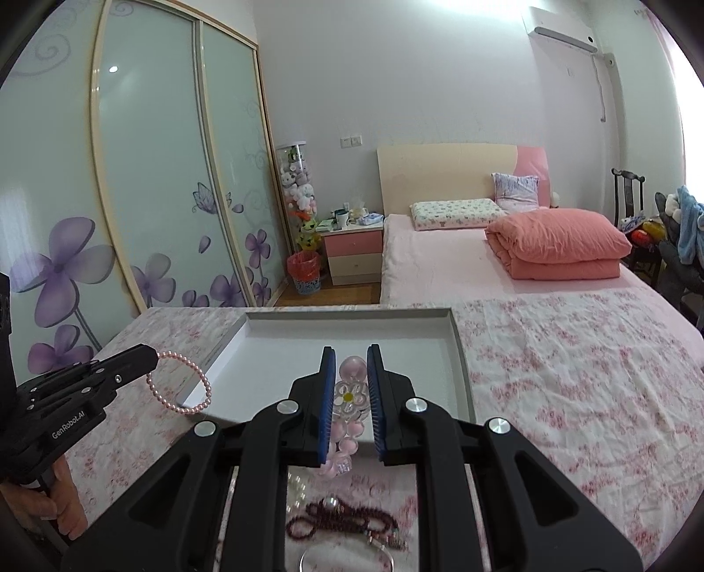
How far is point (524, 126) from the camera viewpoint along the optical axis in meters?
1.66

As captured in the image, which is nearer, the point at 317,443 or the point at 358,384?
the point at 317,443

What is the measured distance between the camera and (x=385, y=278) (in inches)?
49.99

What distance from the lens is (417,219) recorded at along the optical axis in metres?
1.74

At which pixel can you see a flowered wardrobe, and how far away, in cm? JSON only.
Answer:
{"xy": [132, 197], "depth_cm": 83.0}

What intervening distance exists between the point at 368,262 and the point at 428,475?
2.02 metres

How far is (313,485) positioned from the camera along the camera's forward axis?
194 millimetres

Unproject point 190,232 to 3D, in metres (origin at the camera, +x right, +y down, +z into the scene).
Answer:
(-0.846, -0.279, 1.235)

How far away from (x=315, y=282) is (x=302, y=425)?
6.742 ft

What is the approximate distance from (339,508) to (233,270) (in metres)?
1.64

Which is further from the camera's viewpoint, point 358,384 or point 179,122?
point 179,122

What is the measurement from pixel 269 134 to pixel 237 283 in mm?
1330

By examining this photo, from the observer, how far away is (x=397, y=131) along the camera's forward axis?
6.219 feet

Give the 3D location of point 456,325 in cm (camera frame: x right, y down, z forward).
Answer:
(13.2, 5.0, 32.2)

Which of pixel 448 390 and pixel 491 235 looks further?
pixel 491 235

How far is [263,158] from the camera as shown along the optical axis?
196.6cm

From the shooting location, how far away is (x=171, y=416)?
0.888 ft

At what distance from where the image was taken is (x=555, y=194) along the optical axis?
1.76 meters
